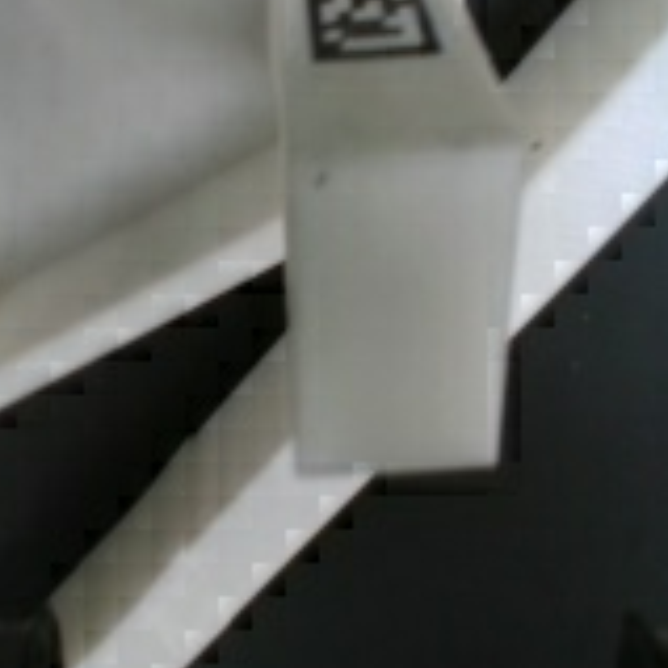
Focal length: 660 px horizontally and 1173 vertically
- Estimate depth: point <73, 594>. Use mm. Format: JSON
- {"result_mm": 219}
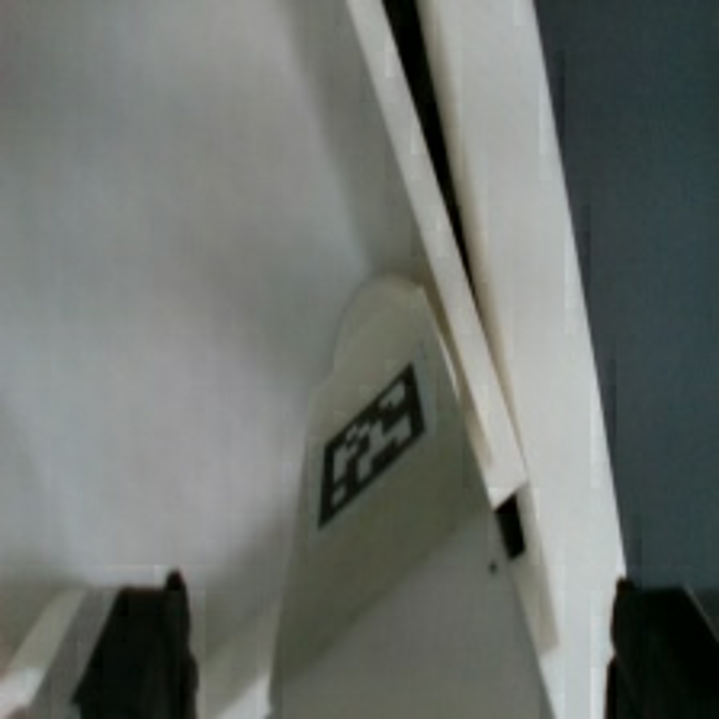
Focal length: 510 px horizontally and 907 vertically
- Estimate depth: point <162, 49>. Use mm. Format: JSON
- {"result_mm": 141}
